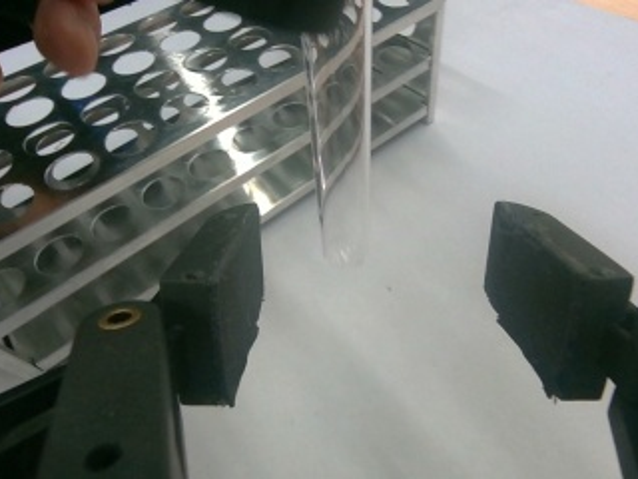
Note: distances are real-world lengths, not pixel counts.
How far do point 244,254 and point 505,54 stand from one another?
280 millimetres

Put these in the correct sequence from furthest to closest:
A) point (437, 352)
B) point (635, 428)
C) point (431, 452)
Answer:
point (437, 352) > point (431, 452) > point (635, 428)

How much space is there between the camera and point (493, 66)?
286 mm

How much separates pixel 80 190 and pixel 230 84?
7.0cm

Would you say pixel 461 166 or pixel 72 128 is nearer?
pixel 72 128

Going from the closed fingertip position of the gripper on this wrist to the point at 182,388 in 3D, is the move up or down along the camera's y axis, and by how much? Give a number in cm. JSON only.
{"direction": "down", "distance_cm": 2.0}

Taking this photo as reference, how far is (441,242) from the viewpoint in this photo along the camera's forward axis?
0.208 m

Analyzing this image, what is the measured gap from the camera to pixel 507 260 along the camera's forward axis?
0.096 meters

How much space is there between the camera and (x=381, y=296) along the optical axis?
196 millimetres

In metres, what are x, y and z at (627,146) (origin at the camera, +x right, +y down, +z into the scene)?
(0.172, -0.052, 0.230)

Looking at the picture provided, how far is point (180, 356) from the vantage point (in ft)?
0.248

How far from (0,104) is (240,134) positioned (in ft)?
0.324

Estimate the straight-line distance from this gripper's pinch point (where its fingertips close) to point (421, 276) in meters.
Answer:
0.094

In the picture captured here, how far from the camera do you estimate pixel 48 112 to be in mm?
181

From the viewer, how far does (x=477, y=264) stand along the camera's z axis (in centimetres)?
19.9

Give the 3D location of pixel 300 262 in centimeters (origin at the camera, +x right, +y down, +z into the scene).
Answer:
(-0.9, 1.1, 21.2)

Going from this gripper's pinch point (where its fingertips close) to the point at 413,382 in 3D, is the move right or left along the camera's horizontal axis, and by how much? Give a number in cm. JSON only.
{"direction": "right", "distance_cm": 2.2}

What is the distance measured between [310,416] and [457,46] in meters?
0.269

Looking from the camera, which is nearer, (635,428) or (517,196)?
(635,428)

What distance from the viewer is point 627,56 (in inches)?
10.92

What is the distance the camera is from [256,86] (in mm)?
177

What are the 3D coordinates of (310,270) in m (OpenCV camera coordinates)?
(-0.004, 0.015, 0.208)

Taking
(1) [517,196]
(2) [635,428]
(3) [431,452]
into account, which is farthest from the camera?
(1) [517,196]

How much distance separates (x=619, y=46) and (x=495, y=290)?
0.928ft

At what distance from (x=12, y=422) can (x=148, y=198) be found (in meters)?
0.133

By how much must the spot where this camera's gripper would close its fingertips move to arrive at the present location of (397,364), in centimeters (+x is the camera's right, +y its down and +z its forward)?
(1.7, 4.5, 6.5)

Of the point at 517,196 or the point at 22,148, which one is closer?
the point at 22,148
